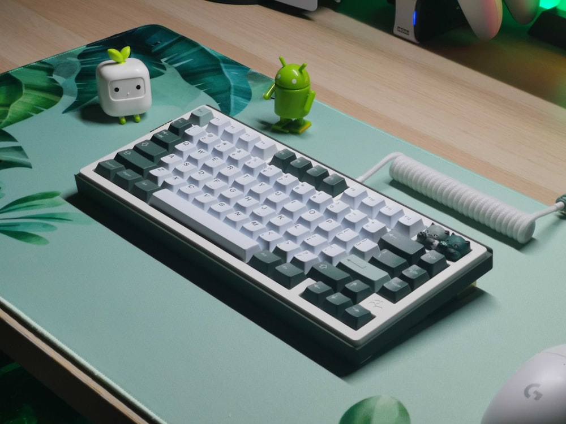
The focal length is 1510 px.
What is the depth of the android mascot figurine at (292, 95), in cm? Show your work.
Opposite edges: (282, 56), (282, 132)
Real size ≈ 7.1 cm
Size in the image = 132 - 56 = 76 px
Depth = focal length × real size / size in the image = 1510 × 7.1 / 76 = 141.1 cm
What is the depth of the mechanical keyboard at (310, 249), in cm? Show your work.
Opposite edges: (116, 150), (433, 309)
Real size ≈ 29.6 cm
Size in the image = √((433 - 116)² + (309 - 150)²) = 355 px
Depth = focal length × real size / size in the image = 1510 × 29.6 / 355 = 125.9 cm
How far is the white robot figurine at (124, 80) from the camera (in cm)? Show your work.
Opposite edges: (124, 47), (124, 124)
Real size ≈ 7.3 cm
Size in the image = 124 - 47 = 77 px
Depth = focal length × real size / size in the image = 1510 × 7.3 / 77 = 143.2 cm
